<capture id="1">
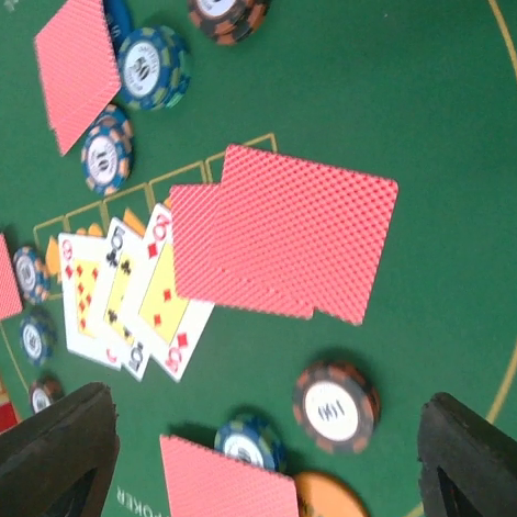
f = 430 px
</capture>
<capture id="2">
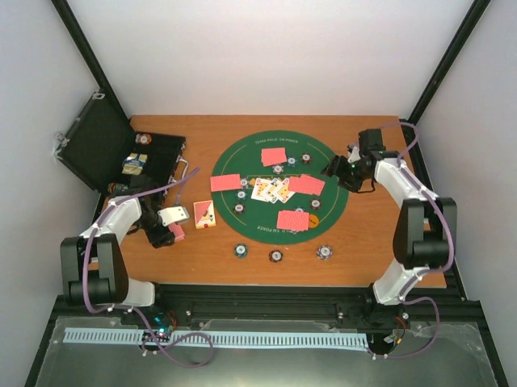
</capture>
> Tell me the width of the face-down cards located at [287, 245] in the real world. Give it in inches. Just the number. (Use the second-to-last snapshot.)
3.0
